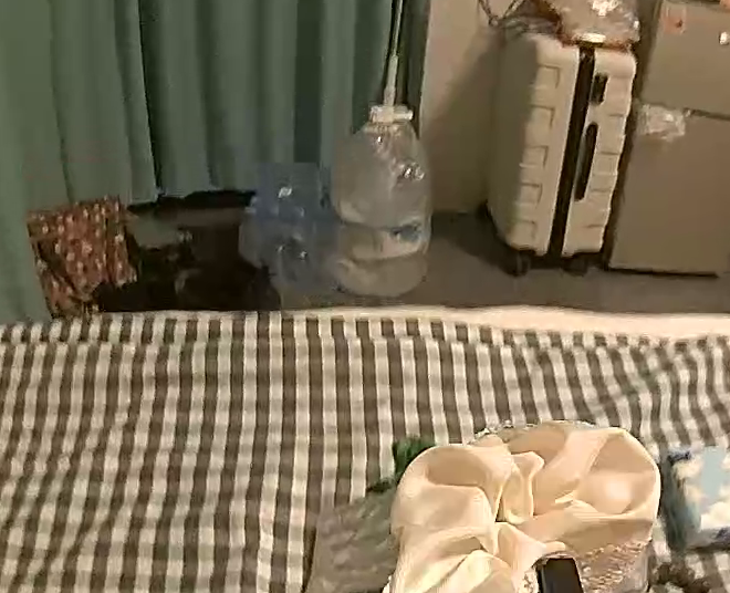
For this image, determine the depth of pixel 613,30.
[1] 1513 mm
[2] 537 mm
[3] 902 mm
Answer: 1
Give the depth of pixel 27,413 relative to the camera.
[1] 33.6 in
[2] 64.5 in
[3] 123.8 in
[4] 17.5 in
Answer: 4
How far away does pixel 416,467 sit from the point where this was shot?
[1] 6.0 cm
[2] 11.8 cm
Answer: 2
